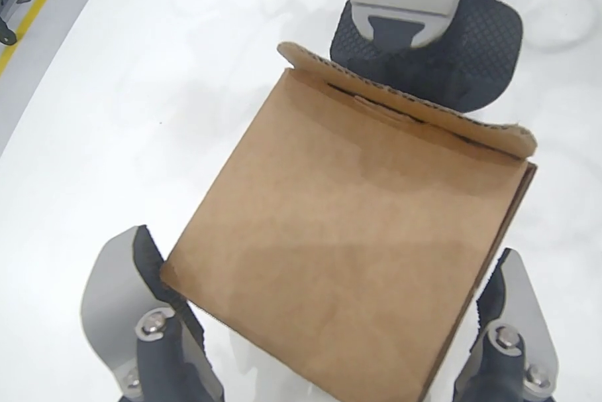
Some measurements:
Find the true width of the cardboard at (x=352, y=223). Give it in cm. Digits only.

8.0

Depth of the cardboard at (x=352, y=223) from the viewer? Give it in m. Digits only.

0.088

